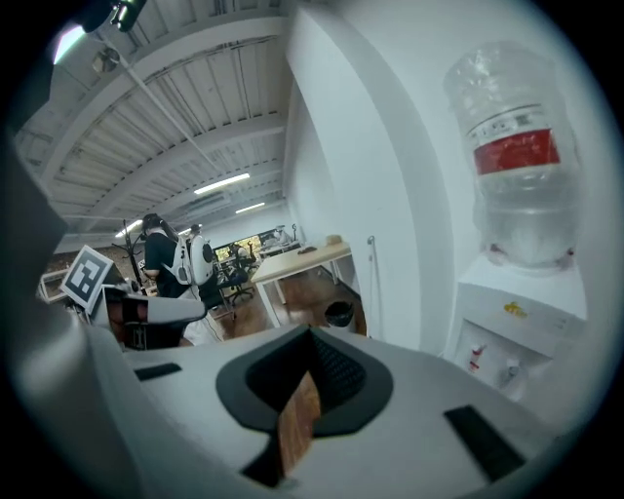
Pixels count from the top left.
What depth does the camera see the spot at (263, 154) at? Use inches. 126.5 inches.
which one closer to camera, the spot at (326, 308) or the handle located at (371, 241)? The handle located at (371, 241).
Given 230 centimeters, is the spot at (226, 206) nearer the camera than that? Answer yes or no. No.
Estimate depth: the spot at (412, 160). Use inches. 16.0 inches.
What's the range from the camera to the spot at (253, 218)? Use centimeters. 443.8 centimeters.
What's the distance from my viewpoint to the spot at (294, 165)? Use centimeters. 277.0 centimeters.
